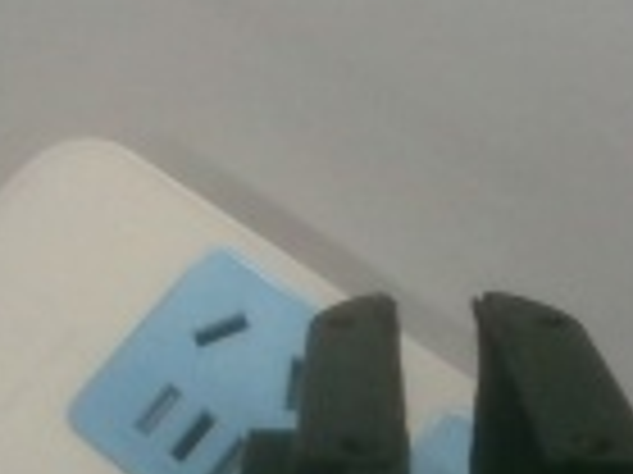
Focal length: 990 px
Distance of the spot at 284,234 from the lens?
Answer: 17.8cm
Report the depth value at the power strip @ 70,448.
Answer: 13.4cm
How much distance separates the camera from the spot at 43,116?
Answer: 19.1cm
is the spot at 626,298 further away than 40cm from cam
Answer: no
